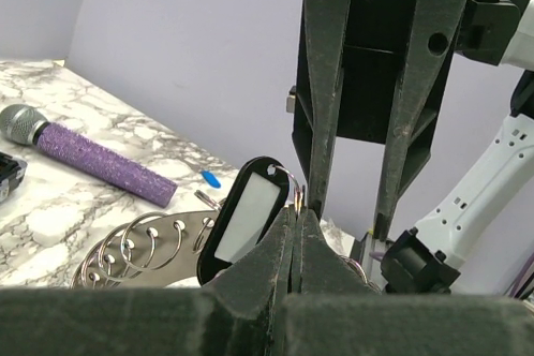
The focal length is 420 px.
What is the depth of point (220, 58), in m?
0.833
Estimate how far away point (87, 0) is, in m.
0.860
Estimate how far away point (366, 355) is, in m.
0.031
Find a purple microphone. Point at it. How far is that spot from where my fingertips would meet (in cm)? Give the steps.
Where the fingertips would meet: at (297, 220), depth ≈ 14.9 cm
Purple microphone: at (24, 124), depth ≈ 53.3 cm
Ahead = object depth - fingertip depth = 53.3 - 14.9 = 38.4 cm
Right of the fingertips ≈ -36.8 cm
Down from the fingertips ≈ -7.3 cm
Distance = √(ahead² + right² + down²) = √(38.4² + (-36.8)² + (-7.3)²) = 53.7 cm
